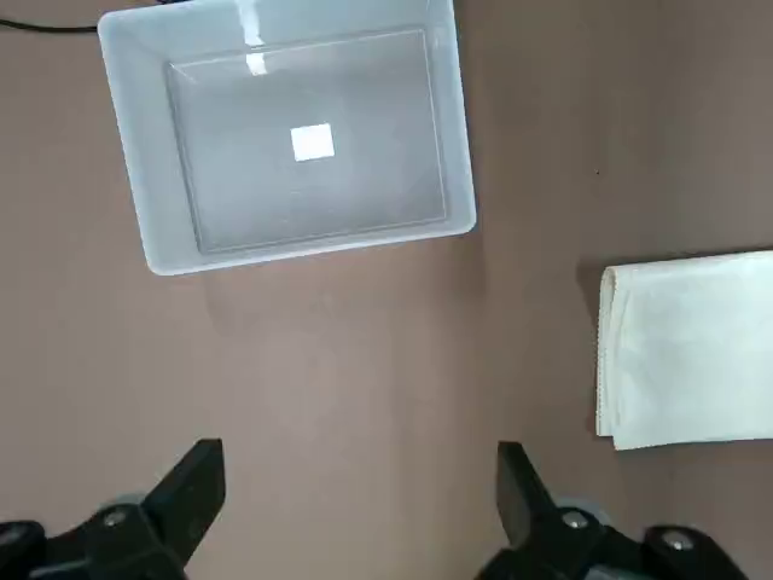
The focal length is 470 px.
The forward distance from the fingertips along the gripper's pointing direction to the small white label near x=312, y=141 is 40.4cm.
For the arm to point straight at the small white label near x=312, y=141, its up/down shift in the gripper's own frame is 17.8cm up.
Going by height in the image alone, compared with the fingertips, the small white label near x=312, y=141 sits higher.
